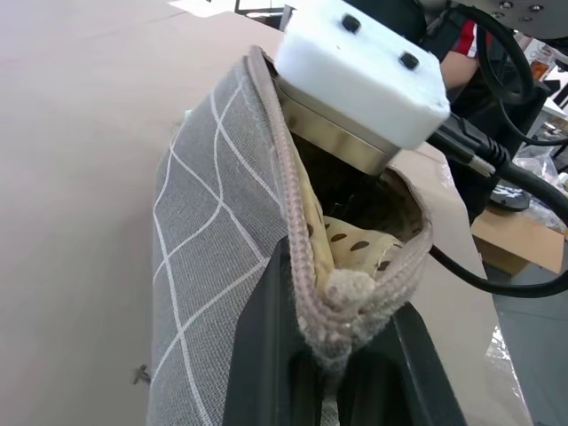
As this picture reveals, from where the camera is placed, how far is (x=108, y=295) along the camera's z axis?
0.146 meters

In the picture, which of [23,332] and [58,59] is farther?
[58,59]

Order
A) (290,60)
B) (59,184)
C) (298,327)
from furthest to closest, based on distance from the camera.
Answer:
(59,184) > (290,60) > (298,327)

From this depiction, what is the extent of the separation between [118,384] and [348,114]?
0.389 feet

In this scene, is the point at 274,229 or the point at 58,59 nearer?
the point at 274,229

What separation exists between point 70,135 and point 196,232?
0.488 feet

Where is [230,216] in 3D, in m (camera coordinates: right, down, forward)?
(-0.017, 0.001, 0.111)

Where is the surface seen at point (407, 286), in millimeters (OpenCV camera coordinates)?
(23, 14, 66)

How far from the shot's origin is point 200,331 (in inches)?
3.85

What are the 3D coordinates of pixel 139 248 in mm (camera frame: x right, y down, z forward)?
(-70, 17, 168)

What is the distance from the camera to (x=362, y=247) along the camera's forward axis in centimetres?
7.6

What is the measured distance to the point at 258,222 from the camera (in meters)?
0.102

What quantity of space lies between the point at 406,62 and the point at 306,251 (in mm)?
67

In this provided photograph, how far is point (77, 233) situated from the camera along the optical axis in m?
0.163

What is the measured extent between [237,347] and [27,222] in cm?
14.9

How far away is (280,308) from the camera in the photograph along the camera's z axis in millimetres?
63

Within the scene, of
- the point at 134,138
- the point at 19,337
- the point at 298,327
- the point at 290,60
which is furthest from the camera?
the point at 134,138

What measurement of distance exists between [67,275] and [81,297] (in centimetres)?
1.3

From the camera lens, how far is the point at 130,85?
28.6 cm

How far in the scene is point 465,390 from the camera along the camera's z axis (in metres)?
0.176

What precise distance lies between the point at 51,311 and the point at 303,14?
138 mm

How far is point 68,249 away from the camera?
15.6cm

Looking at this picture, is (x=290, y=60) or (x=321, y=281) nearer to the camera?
(x=321, y=281)
